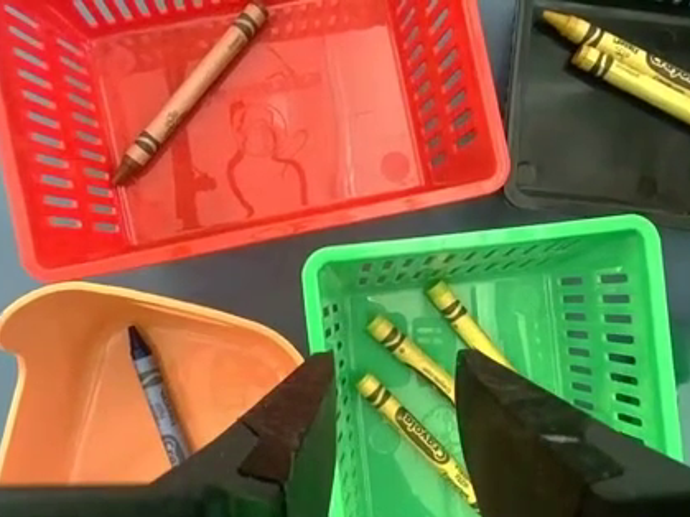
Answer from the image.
Looking through the wrist camera, on which side of the gripper would you not find the yellow crayon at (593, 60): right or left?
A: right
B: left
B

Hit the yellow crayon sideways toward the nearest side edge of the frame. Which way is that, right or left?
A: left
B: right
B

What sign is the green tray at (555, 282)'s horizontal offset from centre if rightward counts as positive, positive or negative?
A: positive
B: negative
A

